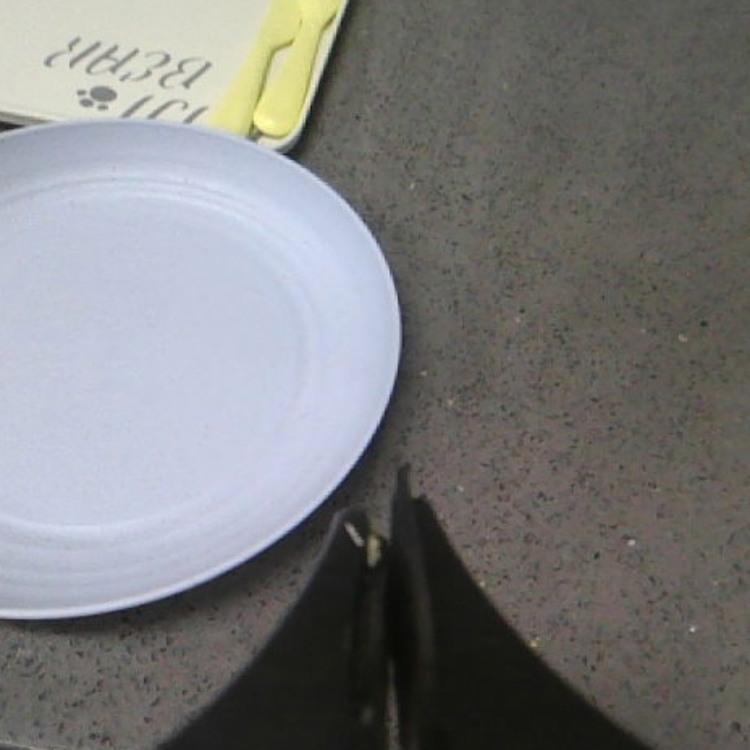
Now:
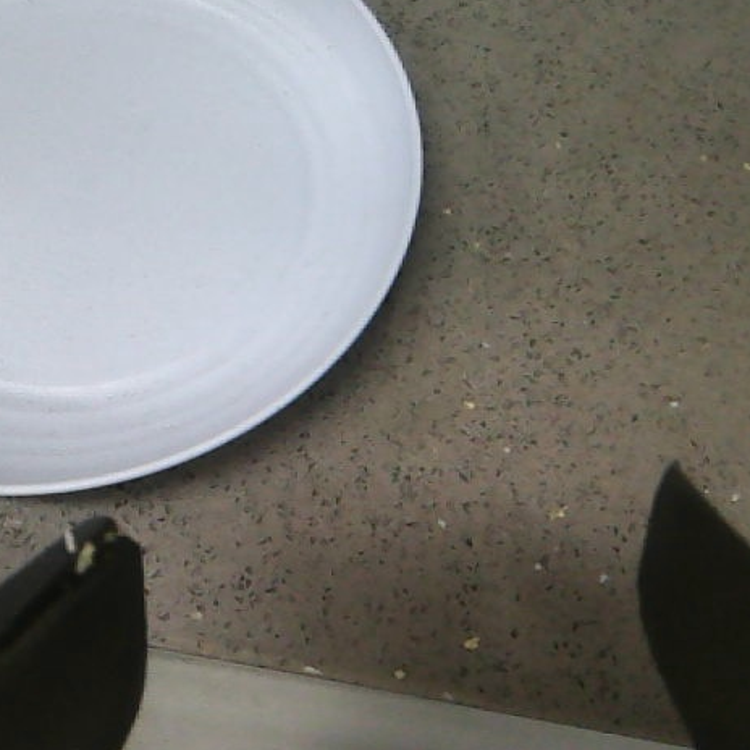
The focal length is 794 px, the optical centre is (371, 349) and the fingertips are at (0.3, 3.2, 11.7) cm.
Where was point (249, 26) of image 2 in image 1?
[256, 225]
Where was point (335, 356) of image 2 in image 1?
[325, 493]
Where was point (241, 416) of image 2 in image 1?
[240, 548]
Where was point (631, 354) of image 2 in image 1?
[590, 497]
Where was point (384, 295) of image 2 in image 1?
[369, 441]
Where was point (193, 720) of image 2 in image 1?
out of view
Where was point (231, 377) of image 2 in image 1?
[233, 516]
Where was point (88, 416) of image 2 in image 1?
[101, 552]
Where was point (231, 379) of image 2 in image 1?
[232, 517]
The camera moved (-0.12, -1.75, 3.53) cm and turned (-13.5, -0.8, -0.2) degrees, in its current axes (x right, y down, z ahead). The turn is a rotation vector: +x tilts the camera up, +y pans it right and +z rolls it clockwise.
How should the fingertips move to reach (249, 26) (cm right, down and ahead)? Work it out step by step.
In image 1: (256, 225)
Lens distortion: small, but the point shifts too little to triangulate reliably
Estimated depth ~ 30.2 cm
Right of the camera = (x - centre x) * depth / focal length = (249 - 371) * 30.2 / 794 = -4.6 cm
Down from the camera = (y - centre y) * depth / focal length = (26 - 349) * 30.2 / 794 = -12.3 cm
From the fingertips = (right, down, depth) - fingertips = (-4.6, -12.3, 30.2) - (0.3, 3.2, 11.7) = (-4.9, -15.5, 18.5) cm
Between the fingers? no
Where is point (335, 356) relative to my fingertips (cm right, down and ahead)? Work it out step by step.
In image 1: (325, 493)
Lens distortion: small
Without the rotation = (325, 493) rotated by (13.5, 0.8, 0.2) degrees = (337, 304)
Parallax in y = 304 - 356 = -52 px
Pixels from centre = 304 - 349 = -45 px
Depth = (focal length * move down - pixels from centre * move ahead) / parallax = (794 * (-1.75) - (-45) * 3.53) / (-52) = (-1389.5 - (-158.85)) / (-52) = -1230.65 / (-52) = 23.7 cm
Right of the camera = (x - centre x) * depth / focal length = (335 - 371) * 23.7 / 794 = -1.1 cm
Down from the camera = (y - centre y) * depth / focal length = (356 - 349) * 23.7 / 794 = 0.2 cm
From the fingertips = (right, down, depth) - fingertips = (-1.1, 0.2, 23.7) - (0.3, 3.2, 11.7) = (-1.4, -3.0, 12.0) cm
Between the fingers? no
